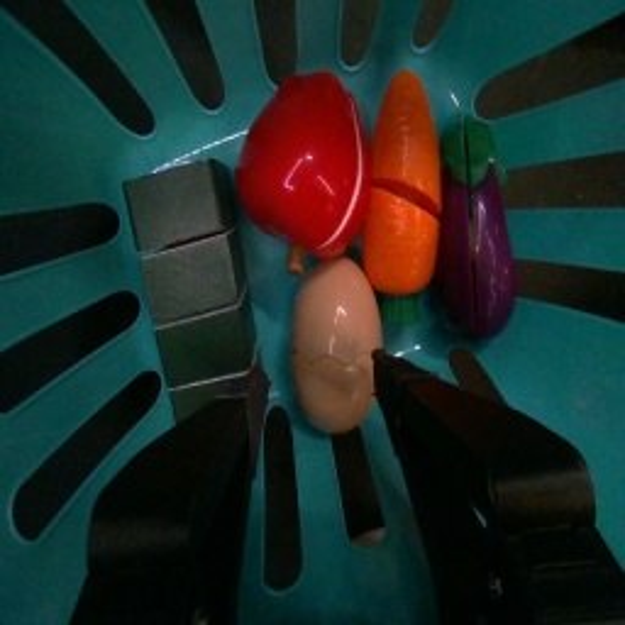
distance from camera to the spot at <106, 570> ... 6.9 cm
measured depth of the spot at <513, 491> ... 7.1 cm
the spot at <106, 535> range from camera ... 6.9 cm
the spot at <543, 511> z-depth ... 7.1 cm
3D dist the spot at <106, 570> to the spot at <570, 518> ... 8.6 cm
